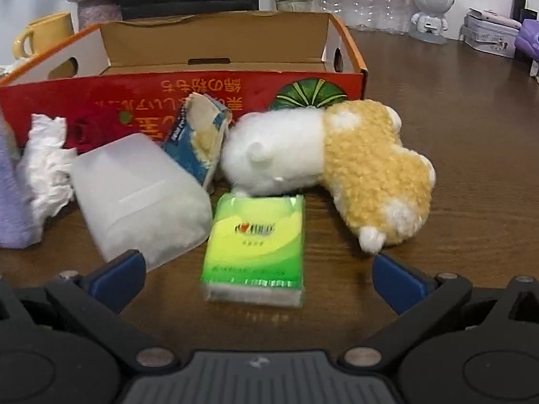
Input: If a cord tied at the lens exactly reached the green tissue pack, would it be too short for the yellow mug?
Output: yes
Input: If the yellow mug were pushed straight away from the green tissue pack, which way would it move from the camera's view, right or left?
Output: left
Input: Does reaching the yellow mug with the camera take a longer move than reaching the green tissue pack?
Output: yes
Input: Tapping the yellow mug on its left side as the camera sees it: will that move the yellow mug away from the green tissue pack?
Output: no
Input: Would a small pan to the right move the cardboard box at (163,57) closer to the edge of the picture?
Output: yes
